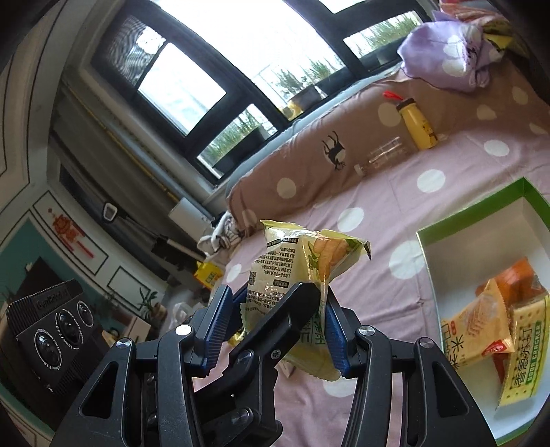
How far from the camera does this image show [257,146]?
1333 millimetres

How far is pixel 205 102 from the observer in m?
1.141

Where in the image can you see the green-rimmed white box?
(474,220)

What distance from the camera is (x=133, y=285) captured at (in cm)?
202.9

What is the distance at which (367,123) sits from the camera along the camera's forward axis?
48.7cm

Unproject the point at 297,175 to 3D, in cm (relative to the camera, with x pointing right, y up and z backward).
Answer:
(7.7, 18.7, -65.0)

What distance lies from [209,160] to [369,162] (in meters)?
1.236

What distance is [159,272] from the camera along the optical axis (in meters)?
2.363

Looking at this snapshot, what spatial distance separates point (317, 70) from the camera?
0.957m

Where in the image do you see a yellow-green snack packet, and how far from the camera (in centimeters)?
[296,272], 11.2 centimeters

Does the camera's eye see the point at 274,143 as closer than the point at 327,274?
No

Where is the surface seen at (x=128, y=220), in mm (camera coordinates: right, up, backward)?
(-1080, 111, -1308)

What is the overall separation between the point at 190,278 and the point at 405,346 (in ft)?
6.061

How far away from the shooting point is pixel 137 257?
7.274 feet

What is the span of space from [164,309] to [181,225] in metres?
1.379

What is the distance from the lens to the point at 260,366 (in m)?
0.070

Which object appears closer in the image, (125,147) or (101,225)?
(125,147)

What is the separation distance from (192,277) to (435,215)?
5.748 ft

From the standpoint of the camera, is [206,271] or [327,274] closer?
[327,274]
